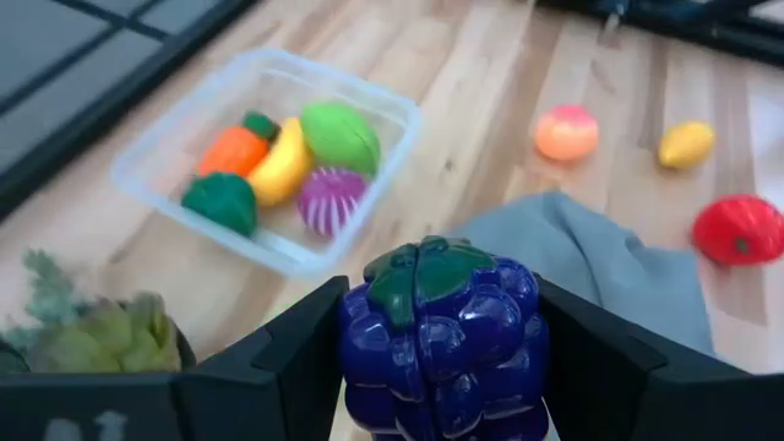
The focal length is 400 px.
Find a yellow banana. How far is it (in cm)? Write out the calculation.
Pixel: (276, 178)
Edge pixels: (259, 204), (303, 136)
Apparent size = sqrt((303 - 259)^2 + (204 - 136)^2) = 81 px
Physical size: about 6.6 cm
Depth = focal length * physical size / apparent size = 400 * 6.6 / 81 = 32.6 cm
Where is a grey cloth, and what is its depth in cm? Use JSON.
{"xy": [635, 277], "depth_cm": 24.5}
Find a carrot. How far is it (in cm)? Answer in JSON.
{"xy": [238, 151], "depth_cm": 31.3}
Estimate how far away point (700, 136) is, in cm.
35.9
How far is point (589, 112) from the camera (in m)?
0.420
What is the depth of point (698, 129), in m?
0.361
